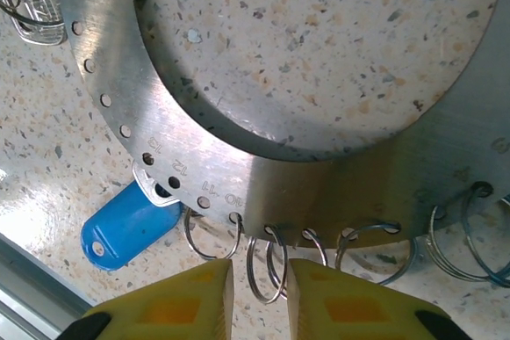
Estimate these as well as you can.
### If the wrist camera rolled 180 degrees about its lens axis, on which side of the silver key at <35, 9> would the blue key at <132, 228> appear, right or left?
left

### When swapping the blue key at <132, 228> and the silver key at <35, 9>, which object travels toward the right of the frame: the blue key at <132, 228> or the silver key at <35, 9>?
the silver key

